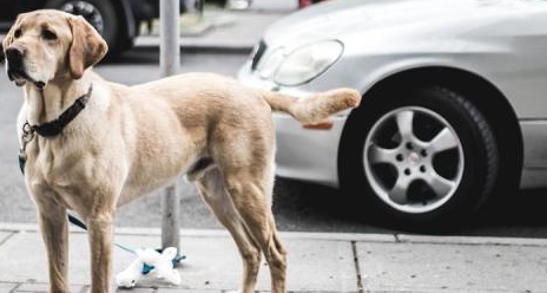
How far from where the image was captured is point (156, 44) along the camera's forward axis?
1506cm

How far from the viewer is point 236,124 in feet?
14.5

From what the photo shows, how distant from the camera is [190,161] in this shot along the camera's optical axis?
4434 mm

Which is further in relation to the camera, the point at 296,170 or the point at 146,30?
the point at 146,30

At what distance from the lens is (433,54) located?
5.80m

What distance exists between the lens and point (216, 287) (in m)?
4.92

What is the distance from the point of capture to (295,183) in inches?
282

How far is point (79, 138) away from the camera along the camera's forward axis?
404 cm

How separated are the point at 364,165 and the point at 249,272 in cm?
144

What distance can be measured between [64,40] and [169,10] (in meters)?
1.13

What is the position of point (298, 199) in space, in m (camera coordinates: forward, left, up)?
(6.76, -0.15, -0.32)

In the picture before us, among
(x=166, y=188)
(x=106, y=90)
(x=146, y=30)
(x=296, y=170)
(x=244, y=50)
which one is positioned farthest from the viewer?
(x=146, y=30)

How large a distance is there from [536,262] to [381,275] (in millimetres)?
796

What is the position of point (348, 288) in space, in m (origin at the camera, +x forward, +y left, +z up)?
(4.89, -0.33, -0.62)

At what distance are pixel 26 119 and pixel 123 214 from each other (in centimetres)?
235

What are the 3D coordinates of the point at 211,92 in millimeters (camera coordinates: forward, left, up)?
(4482, 246, 214)

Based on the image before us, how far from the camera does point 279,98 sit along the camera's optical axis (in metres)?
4.59

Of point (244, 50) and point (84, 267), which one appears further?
point (244, 50)

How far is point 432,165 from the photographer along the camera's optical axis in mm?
5878

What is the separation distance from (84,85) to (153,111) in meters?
0.35

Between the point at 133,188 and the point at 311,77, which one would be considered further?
the point at 311,77

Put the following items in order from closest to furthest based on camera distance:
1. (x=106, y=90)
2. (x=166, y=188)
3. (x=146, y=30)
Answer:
(x=106, y=90), (x=166, y=188), (x=146, y=30)

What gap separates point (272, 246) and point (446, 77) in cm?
186
